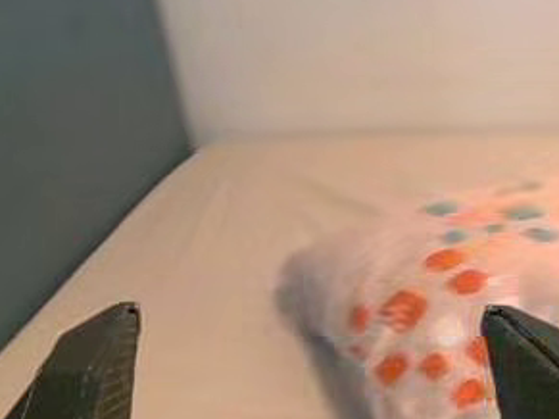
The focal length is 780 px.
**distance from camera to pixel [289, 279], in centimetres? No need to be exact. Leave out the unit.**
80

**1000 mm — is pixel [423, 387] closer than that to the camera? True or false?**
true

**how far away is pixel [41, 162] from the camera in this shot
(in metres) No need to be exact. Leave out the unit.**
0.89

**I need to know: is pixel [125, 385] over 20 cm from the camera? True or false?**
false

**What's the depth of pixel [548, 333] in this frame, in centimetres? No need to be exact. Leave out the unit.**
10

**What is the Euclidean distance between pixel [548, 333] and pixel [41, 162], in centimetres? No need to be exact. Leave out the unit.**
85

